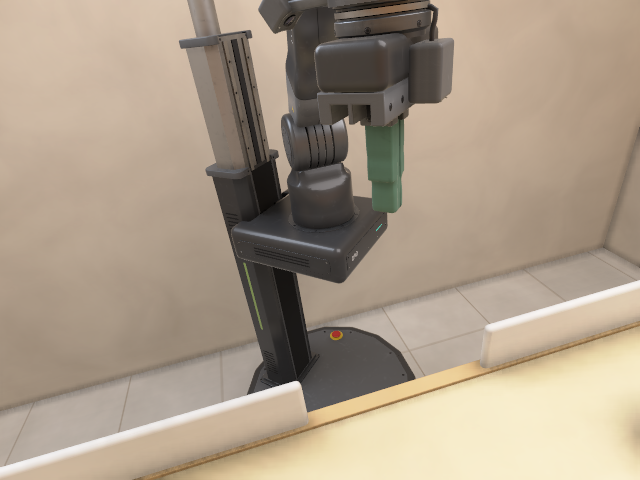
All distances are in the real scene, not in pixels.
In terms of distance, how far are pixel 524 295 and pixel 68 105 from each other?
200.6 cm

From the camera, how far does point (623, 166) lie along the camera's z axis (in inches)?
73.01

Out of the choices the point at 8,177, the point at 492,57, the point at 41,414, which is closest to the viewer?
the point at 8,177

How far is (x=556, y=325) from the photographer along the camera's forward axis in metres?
0.460

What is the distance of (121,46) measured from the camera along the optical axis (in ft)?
3.703

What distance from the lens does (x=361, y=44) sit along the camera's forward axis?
0.706ft

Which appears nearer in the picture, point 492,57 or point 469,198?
point 492,57

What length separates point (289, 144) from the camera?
753mm

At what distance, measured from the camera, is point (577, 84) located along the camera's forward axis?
5.171 ft

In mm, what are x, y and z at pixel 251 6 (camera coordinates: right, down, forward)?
(-209, -713, 1163)

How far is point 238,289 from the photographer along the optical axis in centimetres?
163.1

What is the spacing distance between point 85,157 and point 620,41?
206.6 centimetres

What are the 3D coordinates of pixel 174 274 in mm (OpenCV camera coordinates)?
(-582, 138, 1522)

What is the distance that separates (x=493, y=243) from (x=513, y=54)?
85.0 cm

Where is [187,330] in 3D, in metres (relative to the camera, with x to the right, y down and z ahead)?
(-0.579, 0.396, 1.665)

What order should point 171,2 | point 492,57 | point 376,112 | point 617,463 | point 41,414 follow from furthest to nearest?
point 41,414
point 492,57
point 171,2
point 617,463
point 376,112

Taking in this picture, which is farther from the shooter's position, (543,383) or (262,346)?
(262,346)

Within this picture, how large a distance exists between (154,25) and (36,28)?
0.311 metres

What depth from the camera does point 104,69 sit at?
3.756 feet

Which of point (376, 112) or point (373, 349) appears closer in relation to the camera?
point (376, 112)

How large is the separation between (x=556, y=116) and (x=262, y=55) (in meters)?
1.259

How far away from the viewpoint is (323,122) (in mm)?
251

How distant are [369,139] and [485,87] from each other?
1.435 metres
